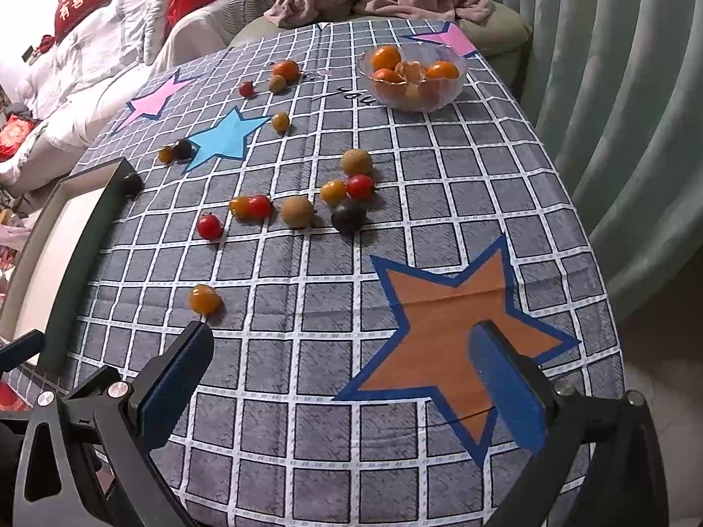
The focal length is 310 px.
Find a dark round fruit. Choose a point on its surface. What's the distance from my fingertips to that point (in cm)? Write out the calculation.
Where the fingertips would meet: pixel (342, 321), depth ≈ 12.9 cm
Dark round fruit: pixel (348, 215), depth ≈ 22.3 cm
Ahead = object depth - fingertip depth = 22.3 - 12.9 = 9.4 cm
Right of the fingertips ≈ 0.5 cm
Down from the fingertips ≈ -5.3 cm
Distance = √(ahead² + right² + down²) = √(9.4² + 0.5² + (-5.3)²) = 10.8 cm
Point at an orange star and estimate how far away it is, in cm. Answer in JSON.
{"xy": [425, 360], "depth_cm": 17.2}
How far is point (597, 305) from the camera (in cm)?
16.0
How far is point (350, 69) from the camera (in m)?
0.397
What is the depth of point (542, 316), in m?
0.169
